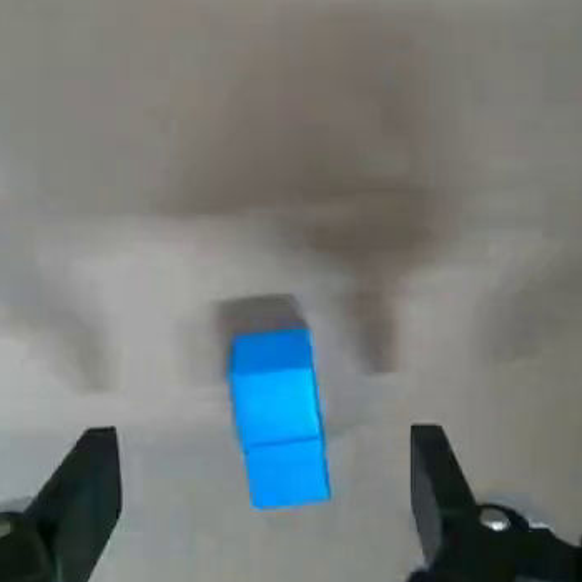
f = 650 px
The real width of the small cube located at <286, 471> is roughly 19mm.
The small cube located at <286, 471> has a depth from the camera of 150mm.
